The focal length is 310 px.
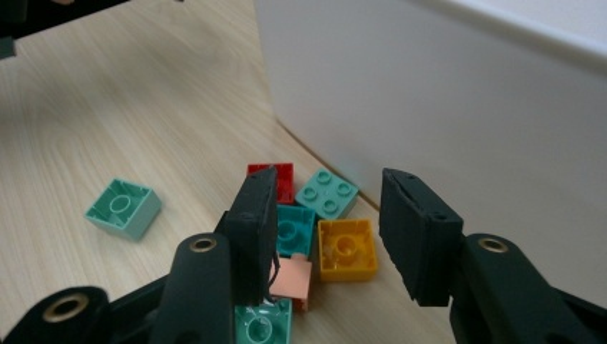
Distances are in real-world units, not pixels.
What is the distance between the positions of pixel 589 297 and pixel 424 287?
98mm

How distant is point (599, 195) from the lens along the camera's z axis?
0.094 meters

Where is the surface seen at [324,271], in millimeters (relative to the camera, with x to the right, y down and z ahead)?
(12, 55, 171)

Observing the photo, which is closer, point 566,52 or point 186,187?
point 566,52

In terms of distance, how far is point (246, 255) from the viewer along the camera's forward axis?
0.074 meters

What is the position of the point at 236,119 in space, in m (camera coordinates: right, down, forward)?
(-0.058, -0.046, 0.276)

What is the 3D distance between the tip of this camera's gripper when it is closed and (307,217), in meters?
0.086

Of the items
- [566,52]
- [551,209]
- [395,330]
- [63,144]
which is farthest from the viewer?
[63,144]

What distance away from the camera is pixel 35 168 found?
0.815 feet

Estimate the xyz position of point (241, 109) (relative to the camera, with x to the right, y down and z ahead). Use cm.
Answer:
(-5.6, -5.6, 28.3)

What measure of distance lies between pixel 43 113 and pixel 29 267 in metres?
0.158

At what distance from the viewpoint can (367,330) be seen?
6.85 inches

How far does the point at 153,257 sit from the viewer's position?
202mm

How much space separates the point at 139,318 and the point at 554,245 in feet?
0.461

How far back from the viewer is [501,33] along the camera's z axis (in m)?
0.086

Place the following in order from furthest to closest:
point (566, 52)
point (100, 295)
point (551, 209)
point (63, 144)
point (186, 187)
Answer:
1. point (63, 144)
2. point (186, 187)
3. point (551, 209)
4. point (566, 52)
5. point (100, 295)

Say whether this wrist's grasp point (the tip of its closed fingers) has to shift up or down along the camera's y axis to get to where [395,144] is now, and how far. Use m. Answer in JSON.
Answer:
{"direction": "up", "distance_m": 0.020}

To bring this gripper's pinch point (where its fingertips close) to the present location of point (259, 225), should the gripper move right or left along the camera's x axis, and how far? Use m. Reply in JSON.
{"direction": "left", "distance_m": 0.019}

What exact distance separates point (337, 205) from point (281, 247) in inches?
1.69

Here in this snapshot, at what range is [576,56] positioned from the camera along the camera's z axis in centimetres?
7.7

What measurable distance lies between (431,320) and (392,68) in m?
0.141

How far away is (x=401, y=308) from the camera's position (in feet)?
0.591

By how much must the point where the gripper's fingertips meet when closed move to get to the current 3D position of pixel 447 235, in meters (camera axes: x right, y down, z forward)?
(0.024, 0.008, -0.042)

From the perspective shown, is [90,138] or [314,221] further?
[90,138]

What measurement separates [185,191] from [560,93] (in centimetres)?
21.9

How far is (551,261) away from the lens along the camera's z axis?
12.4 centimetres
